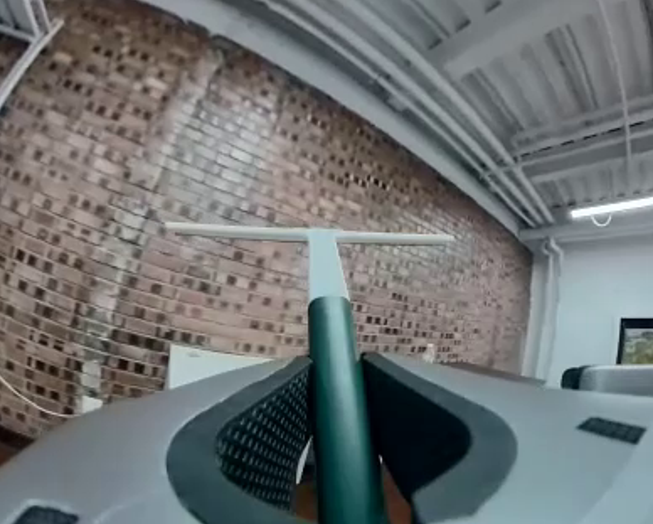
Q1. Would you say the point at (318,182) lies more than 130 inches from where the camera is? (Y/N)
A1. N

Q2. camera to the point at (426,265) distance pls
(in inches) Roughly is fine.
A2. 76 inches

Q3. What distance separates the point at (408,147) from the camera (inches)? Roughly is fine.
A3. 72 inches

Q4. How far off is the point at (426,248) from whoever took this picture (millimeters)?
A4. 1928 millimeters

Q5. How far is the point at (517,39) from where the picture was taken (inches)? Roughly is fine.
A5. 35 inches

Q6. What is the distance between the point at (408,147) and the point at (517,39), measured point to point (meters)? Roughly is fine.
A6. 1.09 meters

